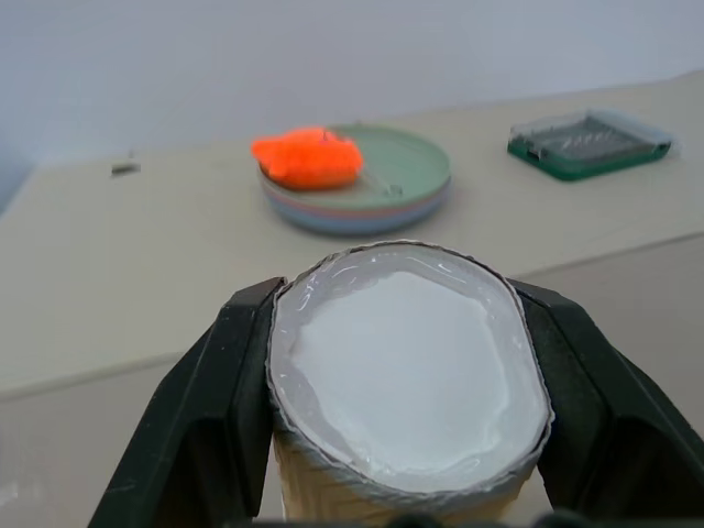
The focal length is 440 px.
Input: Does the spot at pixel (433, 304) or the spot at pixel (130, 376) sit farther from the camera?
Output: the spot at pixel (130, 376)
Input: So how far is the spot at pixel (433, 304) from the spot at pixel (362, 395) (millimetres)? Roughly is fine.
Output: 23 millimetres
Input: What is the depth value of the spot at pixel (294, 161) (millimetres)? Roughly is fine.
Output: 373 millimetres
Input: From the camera, how far is the spot at pixel (299, 457) (millimetres)? Roughly is fine.
Output: 67 millimetres
Input: please estimate depth for the spot at pixel (320, 479)
I need it in millimetres. Roughly is fine.
Output: 65 millimetres
